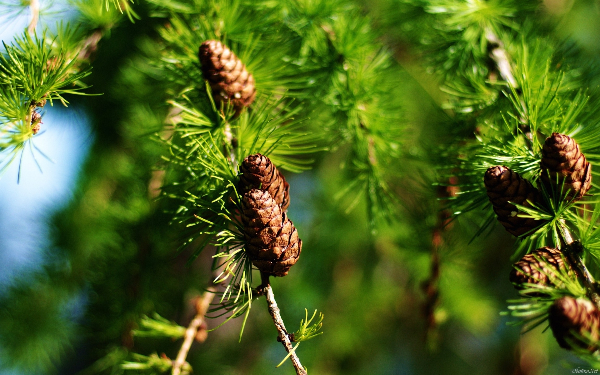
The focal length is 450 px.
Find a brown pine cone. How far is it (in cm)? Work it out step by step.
Location: (269, 234)
Edge pixels: (252, 189), (285, 275)
Size in the image = √((285 − 252)² + (275 − 189)²) = 92 px
True size ≈ 3.1 cm
Distance = focal length × true size / size in the image = 450 × 3.1 / 92 = 15.2 cm
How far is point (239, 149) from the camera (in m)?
0.178
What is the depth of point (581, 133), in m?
0.172
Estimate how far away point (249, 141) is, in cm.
18.3
